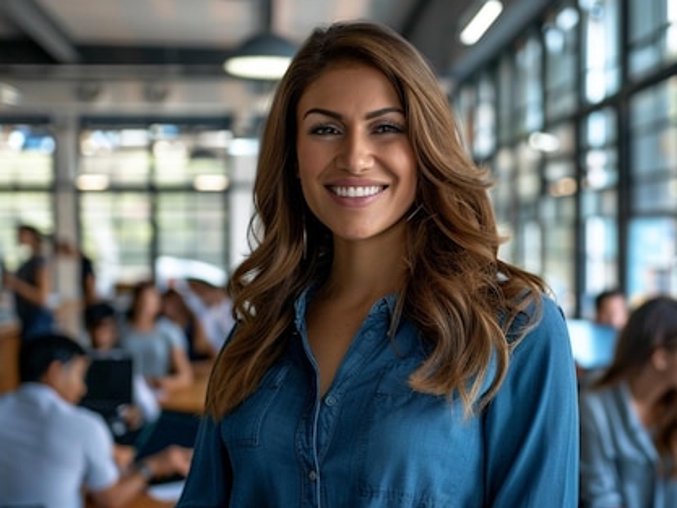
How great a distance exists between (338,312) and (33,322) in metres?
8.16

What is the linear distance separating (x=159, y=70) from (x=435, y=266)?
1455 centimetres

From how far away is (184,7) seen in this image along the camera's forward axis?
12.9 meters

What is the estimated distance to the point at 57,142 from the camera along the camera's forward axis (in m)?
15.8

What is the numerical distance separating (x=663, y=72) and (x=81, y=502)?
15.2 ft

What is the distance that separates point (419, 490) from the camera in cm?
121

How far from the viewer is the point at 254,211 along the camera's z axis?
157 cm

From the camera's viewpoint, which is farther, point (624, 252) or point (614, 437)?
point (624, 252)

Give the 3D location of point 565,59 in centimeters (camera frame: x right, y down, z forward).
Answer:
(193, -165, 884)

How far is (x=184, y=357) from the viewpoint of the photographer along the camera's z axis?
645 centimetres

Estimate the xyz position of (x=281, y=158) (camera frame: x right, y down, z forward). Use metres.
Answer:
(-0.08, -0.13, 1.45)

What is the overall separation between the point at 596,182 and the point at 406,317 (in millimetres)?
7033

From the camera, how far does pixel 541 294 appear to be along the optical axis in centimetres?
127

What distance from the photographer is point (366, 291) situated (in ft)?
4.65

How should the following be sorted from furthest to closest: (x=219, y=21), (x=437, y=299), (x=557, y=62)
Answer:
(x=219, y=21)
(x=557, y=62)
(x=437, y=299)

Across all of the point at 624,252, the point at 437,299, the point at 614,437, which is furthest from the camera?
the point at 624,252

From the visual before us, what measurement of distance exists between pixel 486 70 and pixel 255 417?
1129 cm

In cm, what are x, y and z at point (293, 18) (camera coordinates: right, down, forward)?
(-58, -302, 1342)

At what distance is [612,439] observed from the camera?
9.71 feet

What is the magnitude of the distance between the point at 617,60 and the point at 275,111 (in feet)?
21.3

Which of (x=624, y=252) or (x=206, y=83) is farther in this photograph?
(x=206, y=83)

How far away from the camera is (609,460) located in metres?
2.94
